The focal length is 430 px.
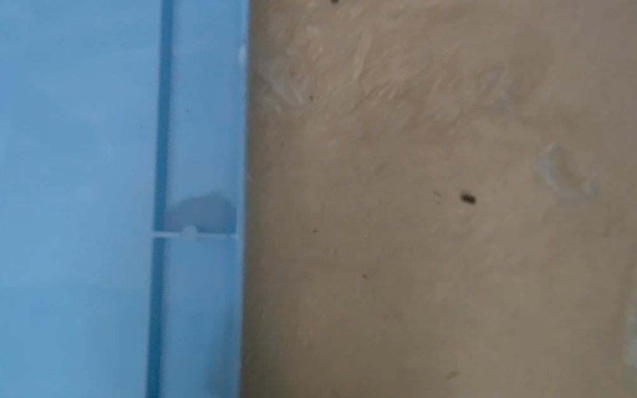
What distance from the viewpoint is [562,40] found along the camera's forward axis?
11.6 cm

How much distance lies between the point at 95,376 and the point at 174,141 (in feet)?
0.189

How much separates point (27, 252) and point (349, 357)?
0.278 ft

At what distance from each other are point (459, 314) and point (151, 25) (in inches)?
3.94

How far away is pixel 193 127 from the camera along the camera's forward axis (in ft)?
0.327

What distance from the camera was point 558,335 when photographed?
0.112m

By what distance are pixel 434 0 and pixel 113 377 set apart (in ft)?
0.391

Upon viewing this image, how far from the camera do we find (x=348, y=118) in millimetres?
112

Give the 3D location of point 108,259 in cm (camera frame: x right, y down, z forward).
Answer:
(-5.2, 1.4, 9.9)

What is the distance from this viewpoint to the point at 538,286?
112mm

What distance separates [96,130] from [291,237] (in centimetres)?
5.5

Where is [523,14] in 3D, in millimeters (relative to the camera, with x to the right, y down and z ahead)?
(49, -43, 116)

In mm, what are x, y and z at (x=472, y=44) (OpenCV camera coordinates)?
(37, -36, 115)

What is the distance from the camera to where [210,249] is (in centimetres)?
9.7

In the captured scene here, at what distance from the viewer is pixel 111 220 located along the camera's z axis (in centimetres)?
9.9

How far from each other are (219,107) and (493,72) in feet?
0.223

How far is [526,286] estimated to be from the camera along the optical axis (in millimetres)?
112

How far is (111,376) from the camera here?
99 mm
